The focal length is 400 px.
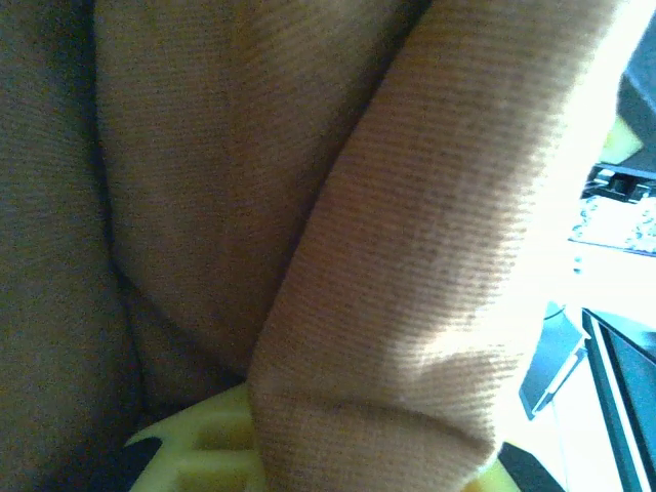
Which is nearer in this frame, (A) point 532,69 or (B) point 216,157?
(A) point 532,69

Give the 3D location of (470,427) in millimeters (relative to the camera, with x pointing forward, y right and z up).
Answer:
(54, 20, -24)

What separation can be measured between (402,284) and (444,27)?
3.0 centimetres

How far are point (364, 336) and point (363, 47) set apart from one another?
38mm

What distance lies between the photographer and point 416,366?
0.05 m

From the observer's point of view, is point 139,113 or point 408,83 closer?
point 408,83

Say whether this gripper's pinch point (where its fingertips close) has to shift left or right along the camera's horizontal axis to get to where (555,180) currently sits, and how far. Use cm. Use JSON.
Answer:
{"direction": "right", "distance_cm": 2.7}

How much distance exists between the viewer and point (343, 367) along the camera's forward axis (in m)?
0.06

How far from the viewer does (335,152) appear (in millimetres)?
60

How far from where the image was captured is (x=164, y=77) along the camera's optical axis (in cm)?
6.7

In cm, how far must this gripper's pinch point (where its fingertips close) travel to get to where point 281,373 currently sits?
3.9

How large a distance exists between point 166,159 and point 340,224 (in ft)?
0.12

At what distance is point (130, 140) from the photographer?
7.2 cm

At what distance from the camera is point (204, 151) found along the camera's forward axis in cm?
7.1

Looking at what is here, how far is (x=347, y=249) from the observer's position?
5.3cm

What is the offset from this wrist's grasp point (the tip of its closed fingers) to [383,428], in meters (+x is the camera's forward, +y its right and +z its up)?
(-0.040, 0.008, 0.010)

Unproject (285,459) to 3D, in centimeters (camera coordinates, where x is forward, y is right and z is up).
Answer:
(5.5, -0.5, -2.9)

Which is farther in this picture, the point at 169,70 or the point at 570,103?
the point at 169,70

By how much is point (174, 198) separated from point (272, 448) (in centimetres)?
4.6

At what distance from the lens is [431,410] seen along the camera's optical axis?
5.4 cm

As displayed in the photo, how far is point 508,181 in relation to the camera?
0.05 metres

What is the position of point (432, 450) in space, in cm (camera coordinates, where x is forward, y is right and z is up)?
(5.3, 1.5, -2.6)

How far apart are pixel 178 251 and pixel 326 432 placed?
0.04 m
